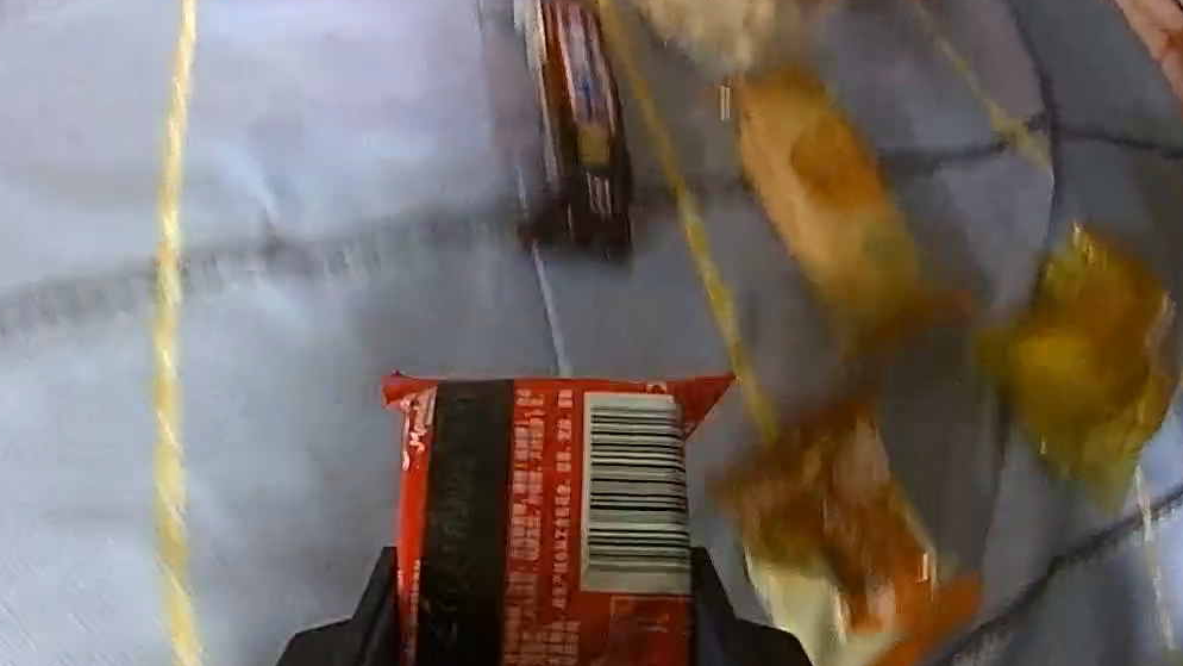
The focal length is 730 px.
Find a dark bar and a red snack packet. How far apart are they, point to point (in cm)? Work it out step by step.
Dark bar: pixel (583, 128), depth ≈ 22.8 cm
Red snack packet: pixel (554, 567), depth ≈ 10.2 cm
Difference across the image ≈ 11.1 cm
Depth difference = 22.8 - 10.2 = 12.6 cm
Straight-line distance = √(difference across the image² + depth difference²) = √(11.1² + 12.6²) = 16.8 cm
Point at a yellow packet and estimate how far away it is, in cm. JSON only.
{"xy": [1088, 354], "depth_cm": 17.9}
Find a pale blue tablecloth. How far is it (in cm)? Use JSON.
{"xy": [16, 377], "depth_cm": 19.2}
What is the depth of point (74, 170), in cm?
22.0
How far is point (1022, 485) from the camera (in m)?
0.211
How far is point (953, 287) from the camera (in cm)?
23.2
